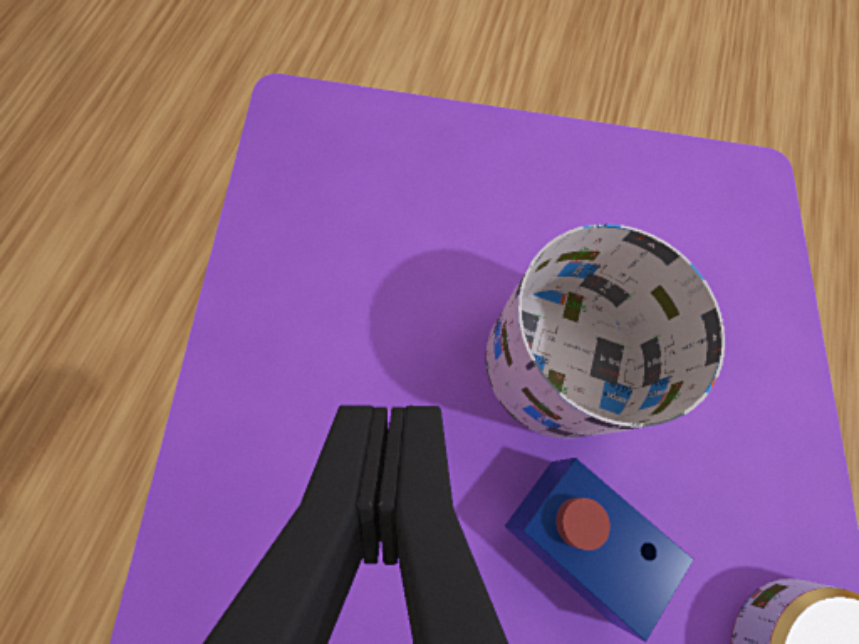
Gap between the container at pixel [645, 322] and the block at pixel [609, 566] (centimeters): 1.2 centimetres
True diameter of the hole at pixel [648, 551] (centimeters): 0.9 centimetres
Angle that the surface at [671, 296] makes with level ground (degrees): 88°
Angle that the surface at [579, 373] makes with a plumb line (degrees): 90°
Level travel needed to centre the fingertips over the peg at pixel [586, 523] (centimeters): 10.2 centimetres
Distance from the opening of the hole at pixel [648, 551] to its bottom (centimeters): 1.3 centimetres
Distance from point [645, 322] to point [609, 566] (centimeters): 13.5 centimetres
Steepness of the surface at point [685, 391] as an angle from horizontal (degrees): 88°
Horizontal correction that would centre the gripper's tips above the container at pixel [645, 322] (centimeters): 12.7 centimetres
